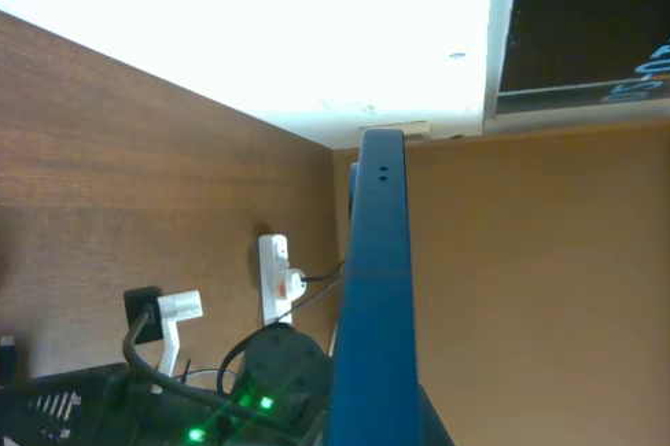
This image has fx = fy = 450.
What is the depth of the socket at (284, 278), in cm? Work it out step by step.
Actual size ≈ 7.2 cm
Edge pixels: (259, 280), (304, 277)
Apparent size = √((304 − 259)² + (280 − 277)²) = 45 px
Depth = focal length × actual size ÷ apparent size = 450 × 7.2 ÷ 45 = 72.0 cm
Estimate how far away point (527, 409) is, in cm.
102.9
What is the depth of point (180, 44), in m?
0.423
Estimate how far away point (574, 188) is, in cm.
98.5
